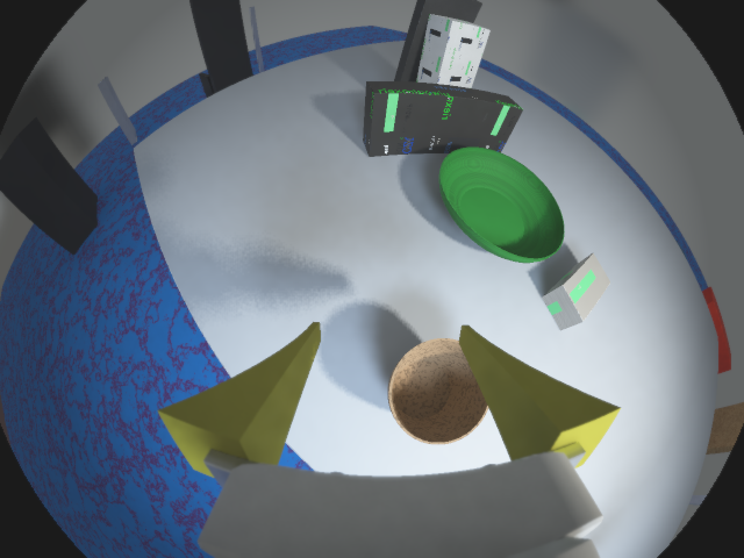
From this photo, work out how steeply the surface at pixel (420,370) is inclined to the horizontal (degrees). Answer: around 0 degrees
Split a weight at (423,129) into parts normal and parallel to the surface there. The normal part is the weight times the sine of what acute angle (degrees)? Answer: around 0 degrees
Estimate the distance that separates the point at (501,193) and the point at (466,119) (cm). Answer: around 12 cm
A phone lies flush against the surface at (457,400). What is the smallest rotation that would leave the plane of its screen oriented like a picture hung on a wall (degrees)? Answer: around 13 degrees
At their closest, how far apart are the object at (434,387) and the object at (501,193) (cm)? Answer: around 11 cm
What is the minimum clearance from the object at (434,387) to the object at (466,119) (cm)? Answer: around 26 cm
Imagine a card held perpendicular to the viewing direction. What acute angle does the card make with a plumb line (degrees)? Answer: around 66 degrees
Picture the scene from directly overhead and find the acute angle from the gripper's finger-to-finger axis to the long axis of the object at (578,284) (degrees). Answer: around 30 degrees
